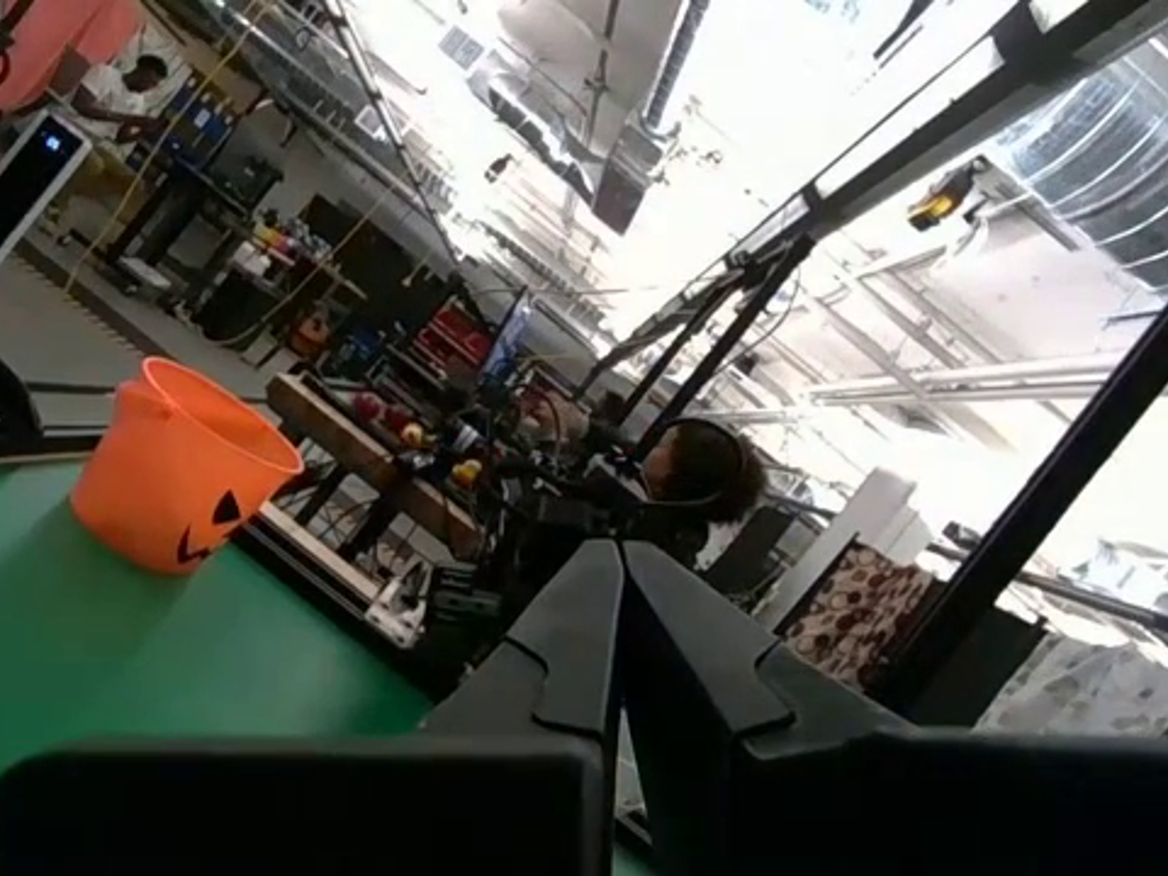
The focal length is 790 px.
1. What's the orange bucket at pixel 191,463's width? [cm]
around 15.8 cm
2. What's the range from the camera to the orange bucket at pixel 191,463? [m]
around 0.553 m
